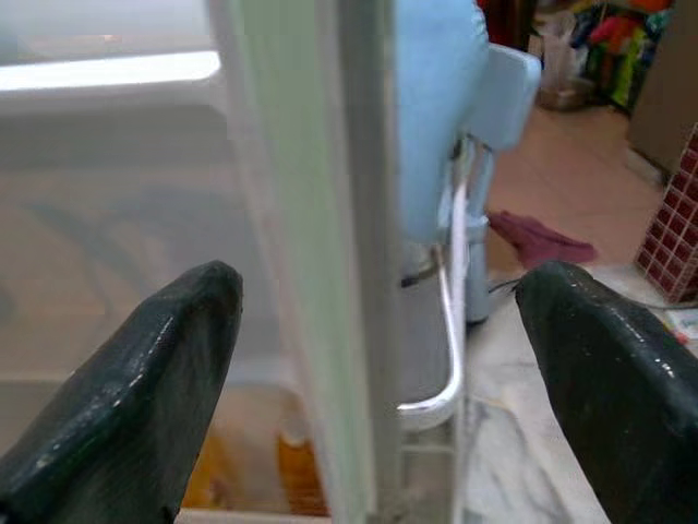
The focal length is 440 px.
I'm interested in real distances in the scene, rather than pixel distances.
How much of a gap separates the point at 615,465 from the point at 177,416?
0.069 metres

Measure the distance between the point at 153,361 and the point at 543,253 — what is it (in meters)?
1.386

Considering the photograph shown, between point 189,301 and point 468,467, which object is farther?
point 468,467

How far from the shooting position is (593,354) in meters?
0.075

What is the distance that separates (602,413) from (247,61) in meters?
0.136

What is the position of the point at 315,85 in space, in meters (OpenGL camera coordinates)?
(-0.013, 0.066, -0.173)

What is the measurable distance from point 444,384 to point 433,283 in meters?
0.195

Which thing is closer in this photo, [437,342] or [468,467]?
[437,342]

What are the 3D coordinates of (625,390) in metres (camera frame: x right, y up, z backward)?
(0.042, -0.020, -0.067)

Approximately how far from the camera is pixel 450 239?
0.687m

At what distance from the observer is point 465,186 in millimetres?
660

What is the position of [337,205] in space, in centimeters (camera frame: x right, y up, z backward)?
(-0.5, 2.5, -21.8)

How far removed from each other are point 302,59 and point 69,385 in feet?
0.447

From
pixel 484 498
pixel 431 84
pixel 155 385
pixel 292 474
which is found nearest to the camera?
pixel 155 385

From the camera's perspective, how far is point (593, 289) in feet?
0.266

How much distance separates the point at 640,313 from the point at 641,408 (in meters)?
0.016

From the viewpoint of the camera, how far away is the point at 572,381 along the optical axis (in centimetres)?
8.1

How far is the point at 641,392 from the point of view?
0.208 ft

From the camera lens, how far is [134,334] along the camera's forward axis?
6.9cm

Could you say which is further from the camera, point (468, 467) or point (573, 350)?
point (468, 467)

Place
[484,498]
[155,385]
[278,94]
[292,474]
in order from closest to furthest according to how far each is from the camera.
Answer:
[155,385], [278,94], [292,474], [484,498]

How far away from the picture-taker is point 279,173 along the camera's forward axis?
173mm

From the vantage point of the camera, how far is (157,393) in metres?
0.063
